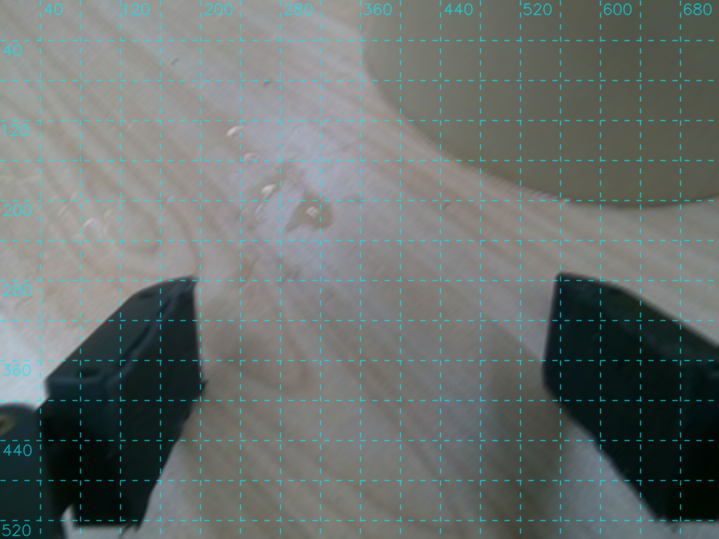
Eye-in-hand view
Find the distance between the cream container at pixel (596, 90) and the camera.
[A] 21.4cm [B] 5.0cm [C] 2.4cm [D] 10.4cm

[D]

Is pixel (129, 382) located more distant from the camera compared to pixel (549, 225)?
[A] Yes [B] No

[B]

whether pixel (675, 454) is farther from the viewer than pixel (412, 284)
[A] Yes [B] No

[B]

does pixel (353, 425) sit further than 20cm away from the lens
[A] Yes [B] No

[B]

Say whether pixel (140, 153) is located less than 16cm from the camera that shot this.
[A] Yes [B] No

[A]

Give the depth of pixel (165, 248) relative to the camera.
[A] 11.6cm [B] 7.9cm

[A]

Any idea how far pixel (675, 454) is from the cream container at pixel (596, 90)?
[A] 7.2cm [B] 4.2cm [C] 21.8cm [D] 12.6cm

[A]

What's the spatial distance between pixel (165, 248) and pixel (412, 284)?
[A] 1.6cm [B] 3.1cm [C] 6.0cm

[C]

